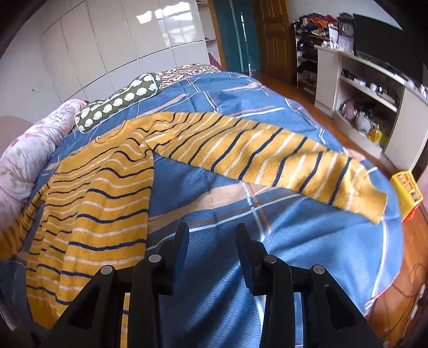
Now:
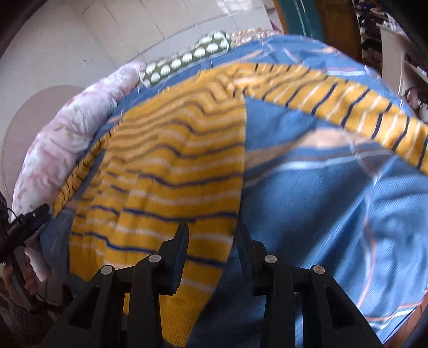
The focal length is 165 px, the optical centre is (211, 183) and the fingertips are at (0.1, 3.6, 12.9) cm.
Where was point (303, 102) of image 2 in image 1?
[203, 160]
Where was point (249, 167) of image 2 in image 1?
[151, 233]
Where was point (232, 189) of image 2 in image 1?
[138, 254]
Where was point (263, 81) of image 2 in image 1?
[174, 135]
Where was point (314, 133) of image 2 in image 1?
[210, 192]
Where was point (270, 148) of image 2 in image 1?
[168, 214]
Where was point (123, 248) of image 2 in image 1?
[68, 302]
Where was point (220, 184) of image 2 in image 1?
[130, 248]
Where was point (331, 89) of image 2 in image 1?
[235, 140]
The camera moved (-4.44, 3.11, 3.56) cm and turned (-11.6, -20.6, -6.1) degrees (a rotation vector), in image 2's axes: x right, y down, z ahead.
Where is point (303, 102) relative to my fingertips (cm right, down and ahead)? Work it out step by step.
Match in image 1: (203, 160)
Lens distortion: too large to triangulate
Estimated depth ≈ 17.6 cm
Right of the camera ≈ 12.4 cm
Down from the camera ≈ -10.9 cm
Offset = (right, down, depth) − fingertips = (12.4, -10.9, 17.6) − (0.1, 3.6, 12.9) = (12.3, -14.5, 4.7) cm
Between the fingers? no
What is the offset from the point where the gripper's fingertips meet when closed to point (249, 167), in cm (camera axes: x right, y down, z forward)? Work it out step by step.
Match in image 1: (151, 233)
Lens distortion: too large to triangulate
Estimated depth ≈ 16.4 cm
Right of the camera ≈ 3.9 cm
Down from the camera ≈ -1.7 cm
Offset = (right, down, depth) − fingertips = (3.9, -1.7, 16.4) − (0.1, 3.6, 12.9) = (3.8, -5.3, 3.5) cm
Between the fingers? no
